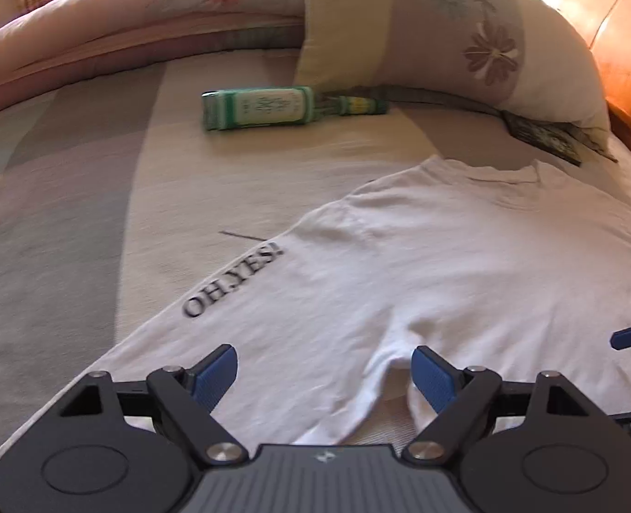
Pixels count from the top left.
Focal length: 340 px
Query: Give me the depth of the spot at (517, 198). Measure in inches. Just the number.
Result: 14
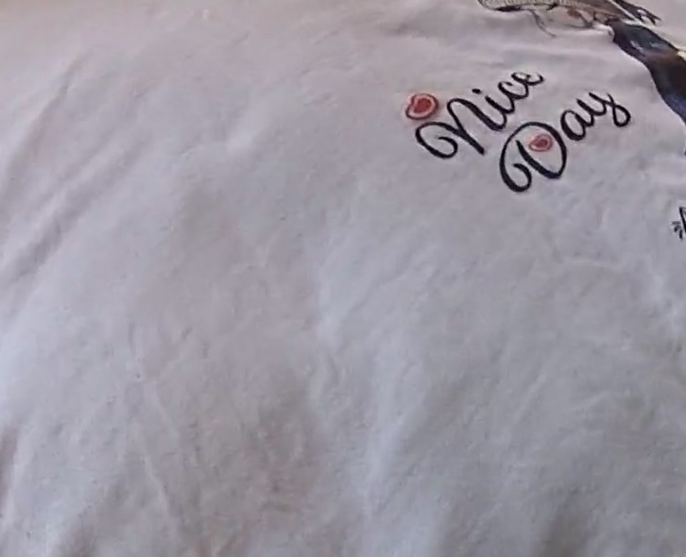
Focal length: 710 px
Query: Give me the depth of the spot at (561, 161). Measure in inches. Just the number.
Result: 9
